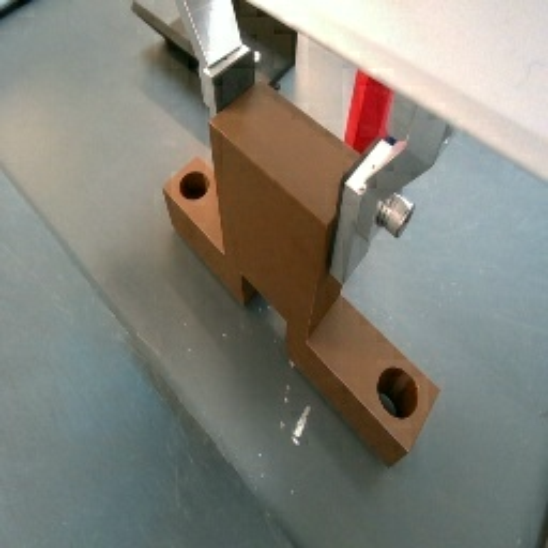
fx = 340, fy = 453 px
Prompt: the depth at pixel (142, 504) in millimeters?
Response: about 138 millimeters

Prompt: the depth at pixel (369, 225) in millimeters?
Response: about 113 millimeters

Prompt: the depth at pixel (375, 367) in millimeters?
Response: about 167 millimeters

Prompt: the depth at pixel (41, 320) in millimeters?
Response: about 176 millimeters

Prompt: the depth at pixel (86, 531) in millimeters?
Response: about 120 millimeters

